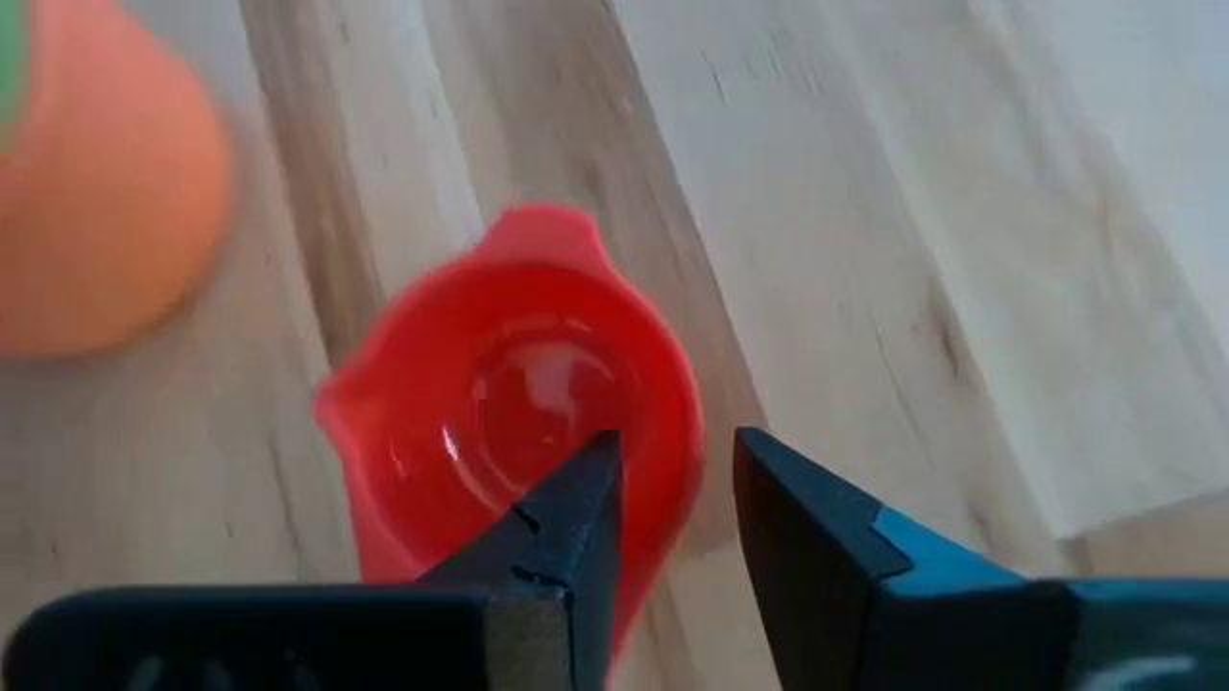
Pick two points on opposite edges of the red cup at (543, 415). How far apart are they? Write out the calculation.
Physical size ≈ 6.2 cm
Opposite edges: (348, 364), (701, 457)
Size in the image = √((701 − 348)² + (457 − 364)²) = 365 px
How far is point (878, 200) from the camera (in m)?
0.135
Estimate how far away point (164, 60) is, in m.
0.131
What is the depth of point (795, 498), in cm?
7.7
